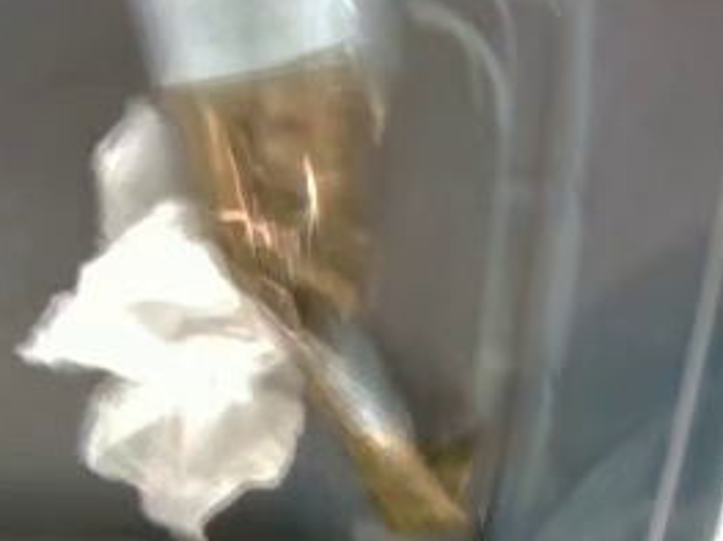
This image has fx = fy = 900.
depth excess of the spot at pixel (x=229, y=520) over the spot at pixel (x=361, y=402): 5cm
depth of the spot at pixel (x=413, y=48): 23cm
depth of the spot at pixel (x=713, y=50): 24cm
